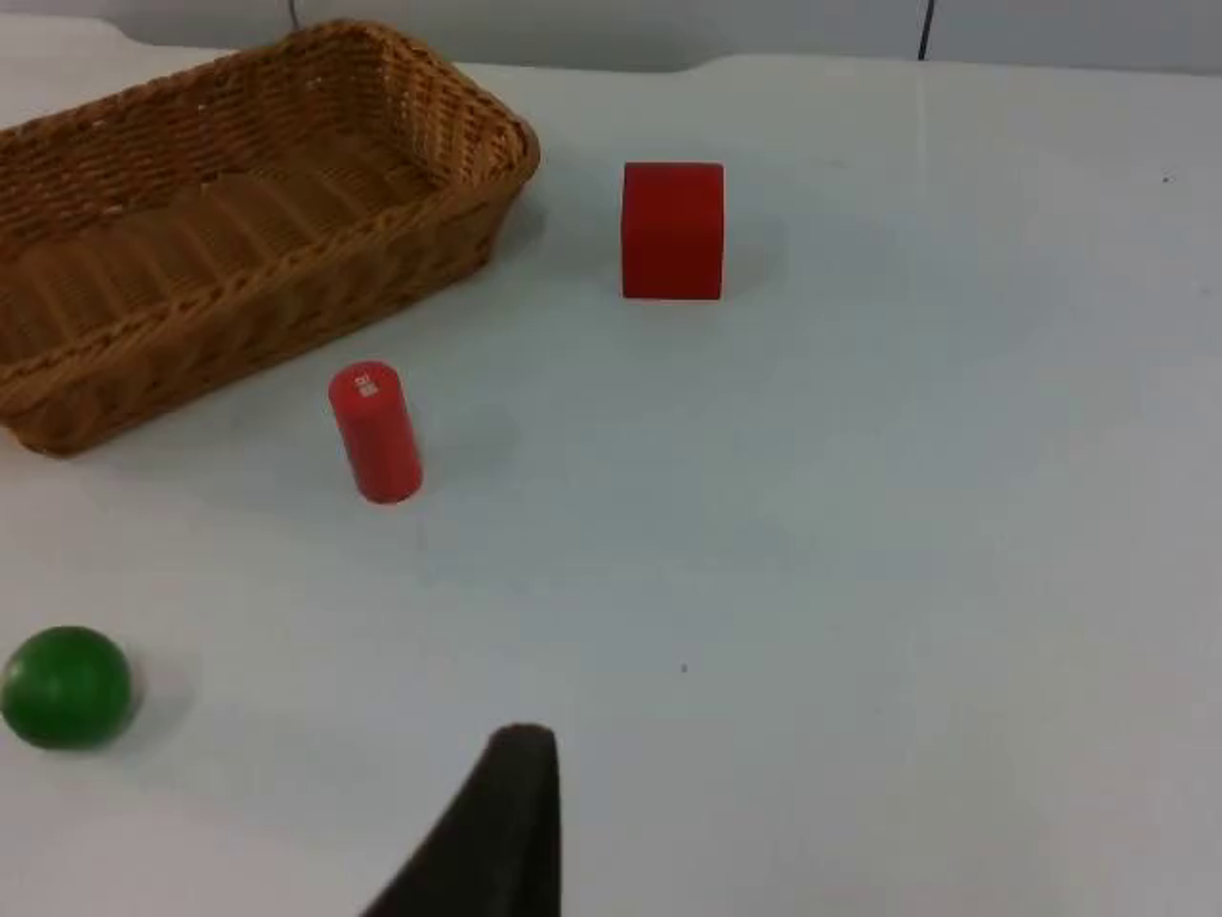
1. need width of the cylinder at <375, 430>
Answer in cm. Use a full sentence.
A grasp on the cylinder at <375, 430> requires a jaw opening of about 2.9 cm.
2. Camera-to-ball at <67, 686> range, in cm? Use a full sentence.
Measured from the camera, the ball at <67, 686> is 40.9 cm away.
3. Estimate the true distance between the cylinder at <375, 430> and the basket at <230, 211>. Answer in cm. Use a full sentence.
The direct distance between the cylinder at <375, 430> and the basket at <230, 211> works out to 24.0 cm.
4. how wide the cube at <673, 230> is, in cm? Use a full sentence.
Side to side, the width of the cube at <673, 230> is about 4.9 cm.
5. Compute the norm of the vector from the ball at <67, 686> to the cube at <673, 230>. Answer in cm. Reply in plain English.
Straight-line distance, the ball at <67, 686> to the cube at <673, 230>: 32.5 cm.
